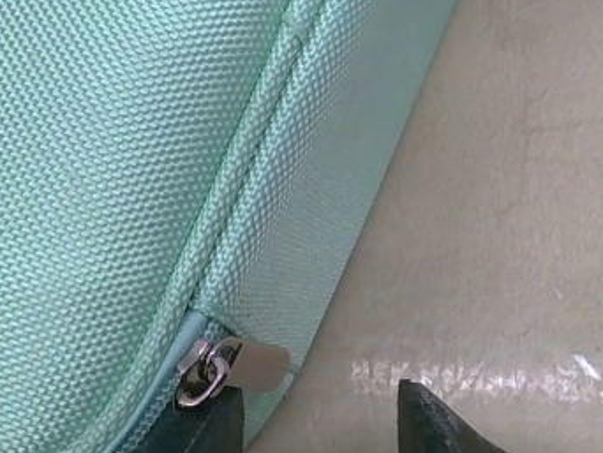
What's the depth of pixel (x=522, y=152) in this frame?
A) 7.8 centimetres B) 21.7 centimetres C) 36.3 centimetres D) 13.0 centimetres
B
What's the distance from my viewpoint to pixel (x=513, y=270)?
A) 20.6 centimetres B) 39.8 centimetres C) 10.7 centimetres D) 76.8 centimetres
A
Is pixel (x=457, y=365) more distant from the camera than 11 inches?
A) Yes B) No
B
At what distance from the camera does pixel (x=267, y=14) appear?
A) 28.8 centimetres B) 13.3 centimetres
B
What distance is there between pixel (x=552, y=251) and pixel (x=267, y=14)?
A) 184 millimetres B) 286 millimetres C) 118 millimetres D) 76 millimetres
C
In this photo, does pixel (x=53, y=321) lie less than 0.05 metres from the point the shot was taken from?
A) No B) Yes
A
